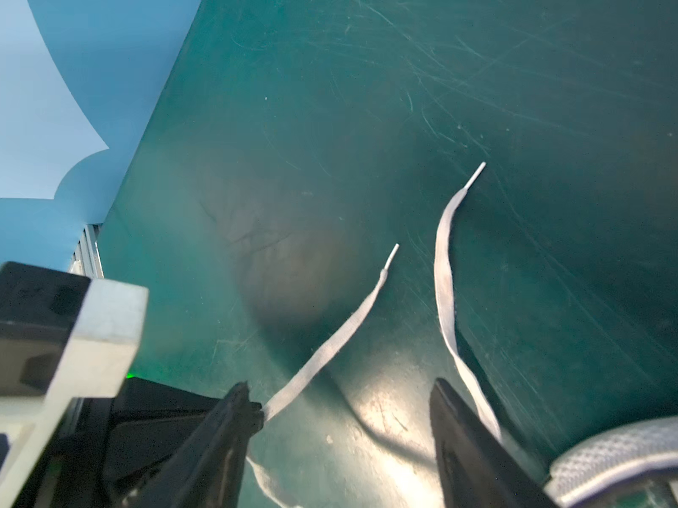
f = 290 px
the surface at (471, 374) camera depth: 6.4 inches
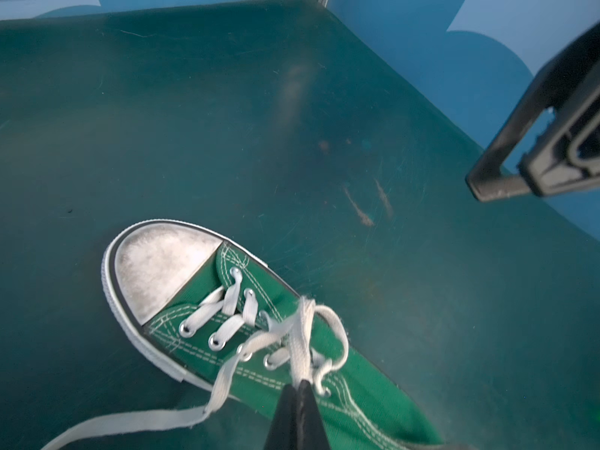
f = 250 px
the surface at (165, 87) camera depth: 10.6 inches
